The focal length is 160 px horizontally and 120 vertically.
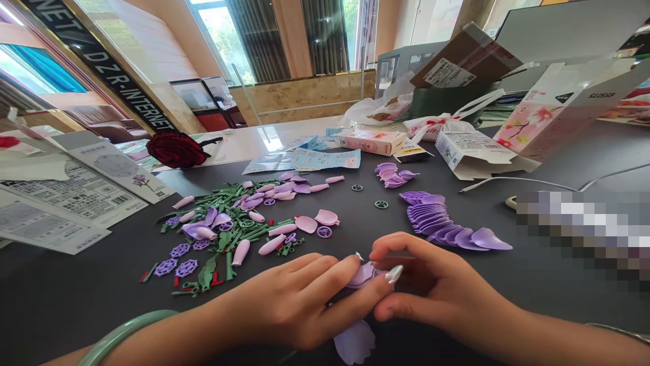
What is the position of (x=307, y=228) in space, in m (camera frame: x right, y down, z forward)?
(-0.027, 0.098, 0.264)

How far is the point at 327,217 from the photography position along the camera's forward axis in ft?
0.901

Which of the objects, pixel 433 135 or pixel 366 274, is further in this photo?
pixel 433 135

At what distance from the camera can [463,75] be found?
0.487 m

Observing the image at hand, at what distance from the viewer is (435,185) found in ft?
1.101

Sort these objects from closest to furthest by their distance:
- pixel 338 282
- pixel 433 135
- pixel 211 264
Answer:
pixel 338 282
pixel 211 264
pixel 433 135

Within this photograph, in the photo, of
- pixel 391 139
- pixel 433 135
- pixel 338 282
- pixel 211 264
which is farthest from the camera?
pixel 433 135

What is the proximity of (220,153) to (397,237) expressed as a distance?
89.9 cm

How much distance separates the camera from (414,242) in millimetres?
139

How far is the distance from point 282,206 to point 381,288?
0.249 meters

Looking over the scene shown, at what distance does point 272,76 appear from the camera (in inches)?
83.68

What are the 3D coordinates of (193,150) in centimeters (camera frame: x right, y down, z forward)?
(-43.0, -14.3, 52.5)

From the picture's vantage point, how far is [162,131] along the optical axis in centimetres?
254.6

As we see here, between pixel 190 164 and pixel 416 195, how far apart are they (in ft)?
2.251

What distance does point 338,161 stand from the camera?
461mm

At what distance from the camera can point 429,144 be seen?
1.619ft

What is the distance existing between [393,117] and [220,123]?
3511 mm

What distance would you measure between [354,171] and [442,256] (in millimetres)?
310

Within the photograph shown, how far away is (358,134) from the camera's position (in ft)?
1.617

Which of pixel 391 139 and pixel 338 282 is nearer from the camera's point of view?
pixel 338 282

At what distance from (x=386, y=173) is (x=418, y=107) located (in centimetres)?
50.0

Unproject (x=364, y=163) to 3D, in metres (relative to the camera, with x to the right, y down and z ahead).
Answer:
(0.112, -0.073, 0.438)

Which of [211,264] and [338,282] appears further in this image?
[211,264]
